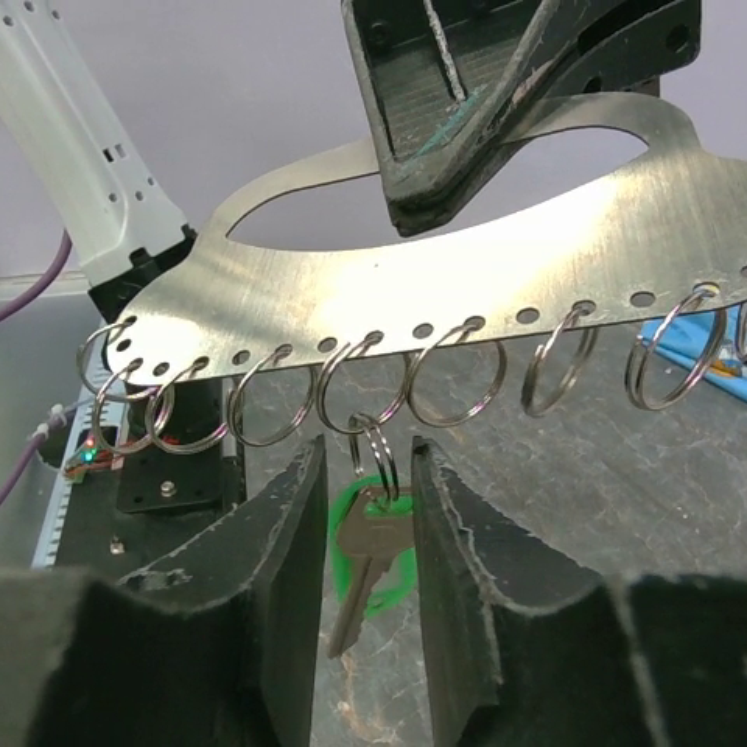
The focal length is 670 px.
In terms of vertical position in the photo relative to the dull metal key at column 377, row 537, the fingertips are further up.
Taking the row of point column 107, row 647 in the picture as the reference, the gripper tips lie above it.
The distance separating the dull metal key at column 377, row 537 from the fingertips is 0.02 metres.
